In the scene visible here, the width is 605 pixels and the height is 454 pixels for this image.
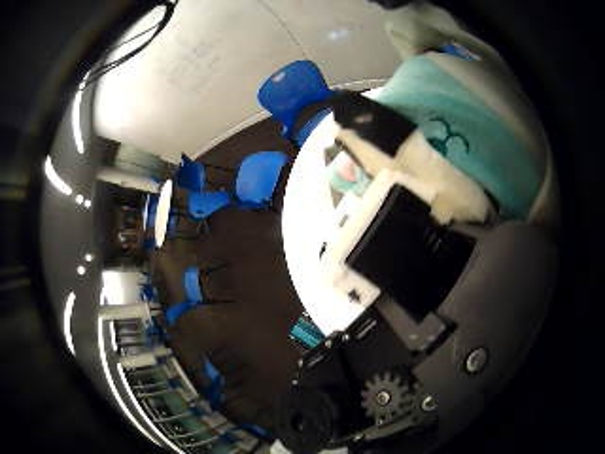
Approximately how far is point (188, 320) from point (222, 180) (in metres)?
3.46

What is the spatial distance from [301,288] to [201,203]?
771 millimetres

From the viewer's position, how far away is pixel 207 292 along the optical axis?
2087 millimetres

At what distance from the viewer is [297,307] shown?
4.535ft

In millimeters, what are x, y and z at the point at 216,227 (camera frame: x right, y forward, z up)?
(-1403, 2145, -75)

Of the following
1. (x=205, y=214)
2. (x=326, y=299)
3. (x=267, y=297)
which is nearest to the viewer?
(x=326, y=299)

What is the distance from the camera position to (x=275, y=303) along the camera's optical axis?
1.50 metres

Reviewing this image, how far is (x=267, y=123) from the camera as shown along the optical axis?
2.01m

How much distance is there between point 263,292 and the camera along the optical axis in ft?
5.19

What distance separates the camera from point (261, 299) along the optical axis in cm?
157.8

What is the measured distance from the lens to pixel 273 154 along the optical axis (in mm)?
1018

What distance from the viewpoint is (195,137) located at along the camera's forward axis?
240.4 cm

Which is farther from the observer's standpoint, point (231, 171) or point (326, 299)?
point (231, 171)

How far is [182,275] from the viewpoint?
2634mm

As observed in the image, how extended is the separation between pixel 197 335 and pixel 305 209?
3961 millimetres

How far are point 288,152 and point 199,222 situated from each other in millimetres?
2134

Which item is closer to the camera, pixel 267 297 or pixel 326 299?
pixel 326 299

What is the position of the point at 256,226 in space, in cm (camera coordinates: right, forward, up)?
(-56.8, 176.2, -3.4)

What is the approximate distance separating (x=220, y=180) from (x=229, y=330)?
2.56 m

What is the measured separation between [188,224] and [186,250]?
0.61 metres

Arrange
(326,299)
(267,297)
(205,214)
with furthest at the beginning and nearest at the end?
(267,297) → (205,214) → (326,299)

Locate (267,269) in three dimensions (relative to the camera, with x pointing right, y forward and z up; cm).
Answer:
(-39.0, 160.2, -54.7)

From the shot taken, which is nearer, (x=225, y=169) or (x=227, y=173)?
(x=225, y=169)
